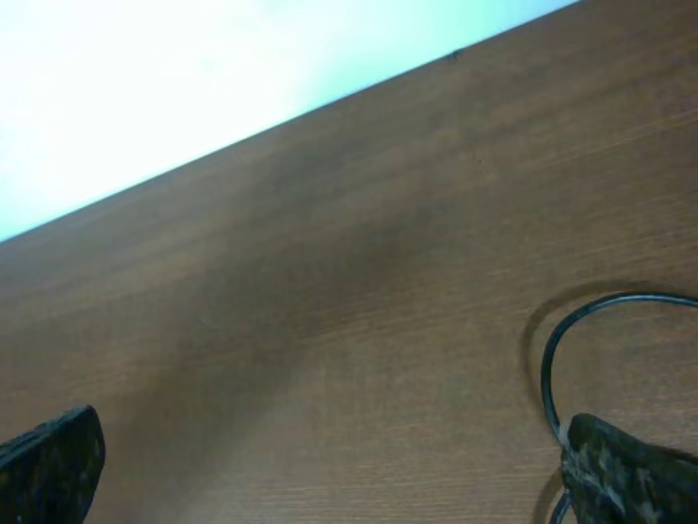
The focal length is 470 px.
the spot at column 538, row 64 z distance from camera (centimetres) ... 38.8
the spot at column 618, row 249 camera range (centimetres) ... 31.0
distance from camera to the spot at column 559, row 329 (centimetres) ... 29.8
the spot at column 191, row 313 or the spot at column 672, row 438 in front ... spot at column 672, row 438
